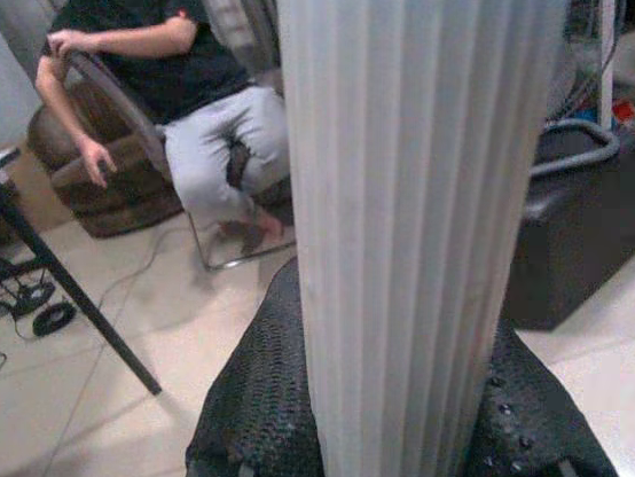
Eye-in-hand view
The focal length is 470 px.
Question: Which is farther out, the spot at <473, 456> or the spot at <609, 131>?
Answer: The spot at <609, 131>.

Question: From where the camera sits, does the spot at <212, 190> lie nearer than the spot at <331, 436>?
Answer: No.

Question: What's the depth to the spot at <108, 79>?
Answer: Approx. 1.31 m.

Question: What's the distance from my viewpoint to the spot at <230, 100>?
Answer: Approx. 1.33 m.

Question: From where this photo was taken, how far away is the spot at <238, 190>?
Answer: Approx. 1.40 m.

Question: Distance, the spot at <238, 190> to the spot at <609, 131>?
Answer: Approx. 0.96 m.

